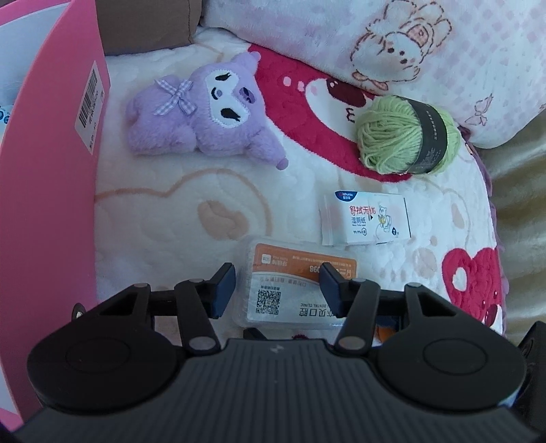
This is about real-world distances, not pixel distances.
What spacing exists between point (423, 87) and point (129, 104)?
1.059 ft

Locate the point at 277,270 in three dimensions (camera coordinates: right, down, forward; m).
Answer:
(0.002, 0.035, 0.144)

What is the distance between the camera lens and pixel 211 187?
6.82 inches

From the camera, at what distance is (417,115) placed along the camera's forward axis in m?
0.186

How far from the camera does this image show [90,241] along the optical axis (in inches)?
5.14

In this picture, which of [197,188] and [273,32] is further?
[273,32]

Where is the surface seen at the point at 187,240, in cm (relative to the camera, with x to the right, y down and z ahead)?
(-5.8, 2.1, 16.1)

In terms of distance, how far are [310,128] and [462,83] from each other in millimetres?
244

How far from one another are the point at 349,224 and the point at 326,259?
43mm

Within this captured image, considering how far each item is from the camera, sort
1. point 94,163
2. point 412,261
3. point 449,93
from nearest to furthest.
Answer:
point 94,163, point 412,261, point 449,93

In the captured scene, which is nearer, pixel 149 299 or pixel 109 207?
pixel 149 299

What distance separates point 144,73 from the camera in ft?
0.571

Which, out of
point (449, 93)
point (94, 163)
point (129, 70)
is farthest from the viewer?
point (449, 93)

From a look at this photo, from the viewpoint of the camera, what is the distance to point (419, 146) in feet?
0.617

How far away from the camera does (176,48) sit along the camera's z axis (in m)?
0.192

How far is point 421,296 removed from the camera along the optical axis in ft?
0.260

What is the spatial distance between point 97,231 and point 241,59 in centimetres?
16.8

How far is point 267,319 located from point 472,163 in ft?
1.324

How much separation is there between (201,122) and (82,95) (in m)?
0.079

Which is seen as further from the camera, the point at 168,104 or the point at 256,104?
the point at 256,104

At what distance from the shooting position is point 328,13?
0.172 metres

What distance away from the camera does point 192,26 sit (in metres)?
0.181

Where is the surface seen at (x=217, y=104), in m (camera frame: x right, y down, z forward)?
(-0.037, -0.068, 0.153)
